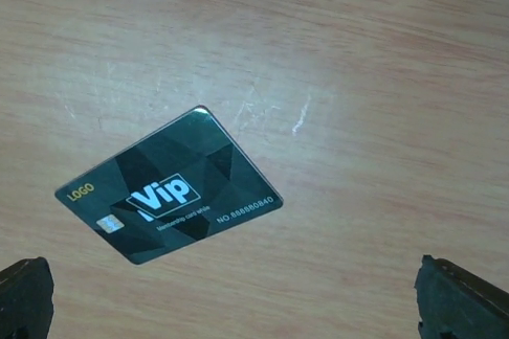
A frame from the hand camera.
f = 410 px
**How much reach is still needed along the approach axis to get level with the black card? Don't use digits.**
seven centimetres

**Give the lateral move that would center the gripper on the black card. Don't use digits.**
two centimetres left

